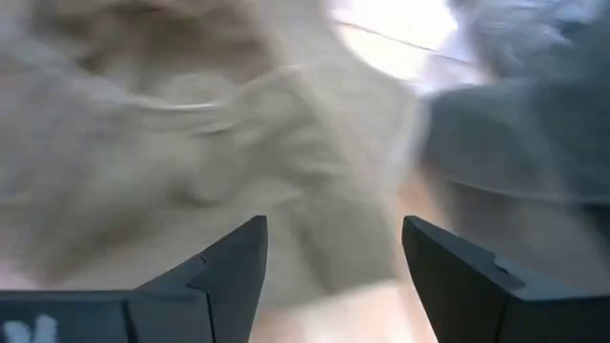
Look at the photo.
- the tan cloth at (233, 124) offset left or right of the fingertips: 5 centimetres left
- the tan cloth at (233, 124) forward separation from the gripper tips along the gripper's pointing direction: 8 centimetres
